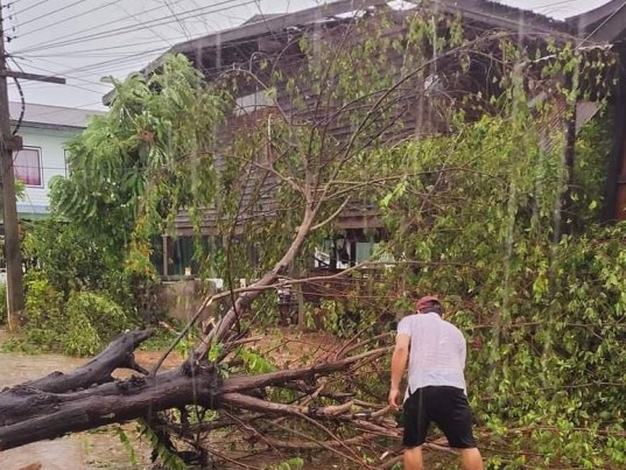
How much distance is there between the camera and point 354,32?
4.72 metres

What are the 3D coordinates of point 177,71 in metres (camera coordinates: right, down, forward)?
(-2.19, -2.64, 8.77)

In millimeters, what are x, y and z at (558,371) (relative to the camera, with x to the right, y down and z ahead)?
(1997, 1111, 4633)

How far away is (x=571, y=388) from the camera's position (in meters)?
4.75

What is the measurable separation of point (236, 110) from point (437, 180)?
7.13 feet

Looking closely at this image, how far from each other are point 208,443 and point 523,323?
2.84m

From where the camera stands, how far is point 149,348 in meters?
9.06

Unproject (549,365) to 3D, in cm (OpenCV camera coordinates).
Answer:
(193, 107, 464)

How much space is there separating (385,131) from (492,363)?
2181 mm

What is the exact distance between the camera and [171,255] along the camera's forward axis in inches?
533

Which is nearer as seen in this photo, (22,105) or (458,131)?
(458,131)

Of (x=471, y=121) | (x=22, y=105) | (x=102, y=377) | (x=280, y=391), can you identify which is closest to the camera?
(x=102, y=377)

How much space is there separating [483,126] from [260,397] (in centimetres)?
291

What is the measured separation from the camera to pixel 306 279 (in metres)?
4.12

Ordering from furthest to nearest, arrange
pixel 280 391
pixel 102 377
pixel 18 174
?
1. pixel 18 174
2. pixel 280 391
3. pixel 102 377

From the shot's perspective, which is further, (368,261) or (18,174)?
(18,174)

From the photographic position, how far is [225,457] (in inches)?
164

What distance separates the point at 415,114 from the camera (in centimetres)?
544

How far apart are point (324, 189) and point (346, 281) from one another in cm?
96

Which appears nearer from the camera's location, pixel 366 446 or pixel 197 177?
pixel 366 446

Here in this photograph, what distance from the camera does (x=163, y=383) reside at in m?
3.76

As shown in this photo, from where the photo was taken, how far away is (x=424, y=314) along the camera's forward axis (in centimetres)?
385

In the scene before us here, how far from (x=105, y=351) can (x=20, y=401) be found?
3.05 ft
